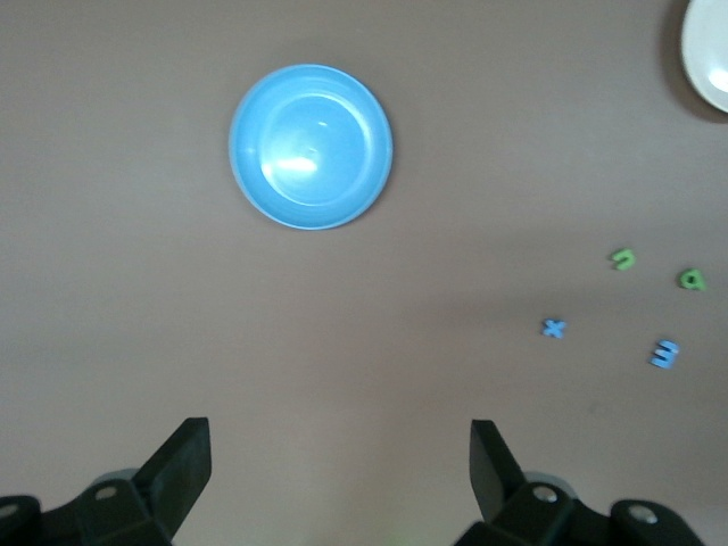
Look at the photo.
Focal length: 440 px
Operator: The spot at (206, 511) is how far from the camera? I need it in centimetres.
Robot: Around 65.9 cm
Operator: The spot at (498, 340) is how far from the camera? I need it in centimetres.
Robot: Around 61.2 cm
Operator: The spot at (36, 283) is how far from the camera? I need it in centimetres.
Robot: Around 60.1 cm
